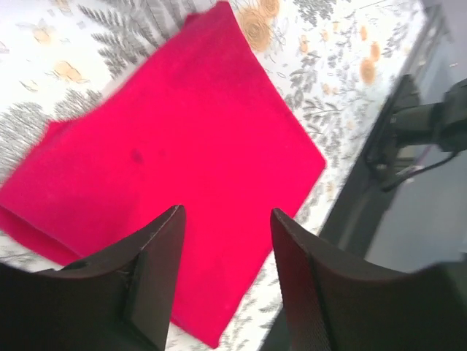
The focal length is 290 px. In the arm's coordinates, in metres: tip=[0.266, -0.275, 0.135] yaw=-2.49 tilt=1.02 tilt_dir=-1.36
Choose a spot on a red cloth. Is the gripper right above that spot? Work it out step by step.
Red cloth: at (198, 133)
Where the gripper would land: (153, 200)
Gap right in the picture ≈ 0.039 m
Gap up in the picture ≈ 0.058 m
Picture right, in the arm's axes = (cos(yaw), sin(yaw)) = (cos(-2.49), sin(-2.49)) = (-0.795, -0.606)
Picture up, in the arm's axes = (-sin(yaw), cos(yaw)) = (0.606, -0.795)
Move = gap right × picture right + gap up × picture up = 0.039 × (-0.795, -0.606) + 0.058 × (0.606, -0.795) = (0.004, -0.070) m
Goal = tip + move = (0.266, -0.275) + (0.004, -0.070) = (0.270, -0.345) m
Distance to move = √(0.004² + (-0.070)²) = 0.070 m
Lined up (within 0.02 m)? 0.070 ≥ 0.02, so no
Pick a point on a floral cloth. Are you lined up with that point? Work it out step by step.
Floral cloth: at (333, 55)
Where the gripper would land: (153, 200)
Gap right in the picture ≈ 0.250 m
Gap up in the picture ≈ 0.186 m
Picture right, in the arm's axes = (cos(yaw), sin(yaw)) = (cos(-2.49), sin(-2.49)) = (-0.795, -0.606)
Picture up, in the arm's axes = (-sin(yaw), cos(yaw)) = (0.606, -0.795)
Move = gap right × picture right + gap up × picture up = 0.250 × (-0.795, -0.606) + 0.186 × (0.606, -0.795) = (-0.086, -0.299) m
Goal = tip + move = (0.266, -0.275) + (-0.086, -0.299) = (0.180, -0.574) m
Distance to move = √((-0.086)² + (-0.299)²) = 0.311 m
Lined up (within 0.02 m)? 0.311 ≥ 0.02, so no
